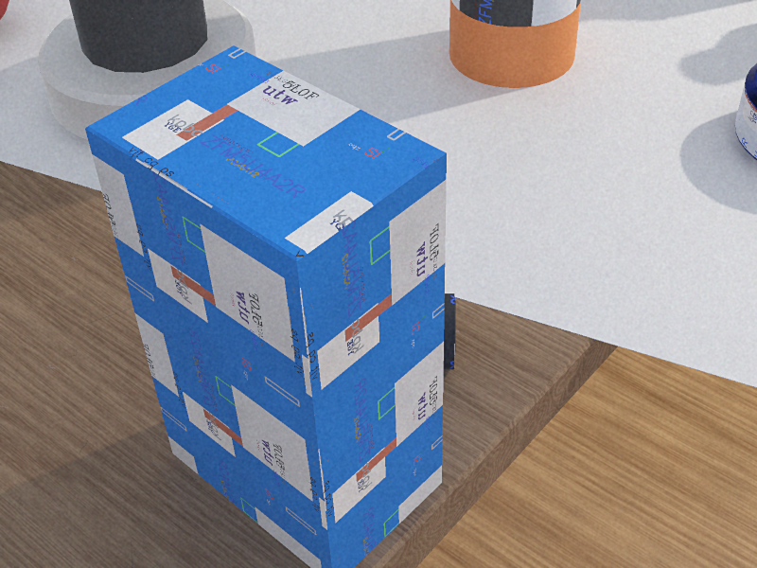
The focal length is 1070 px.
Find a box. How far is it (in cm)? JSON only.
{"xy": [286, 296], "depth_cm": 29.5}
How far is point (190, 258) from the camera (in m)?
0.325
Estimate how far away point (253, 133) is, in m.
0.321
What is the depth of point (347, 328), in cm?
31.5
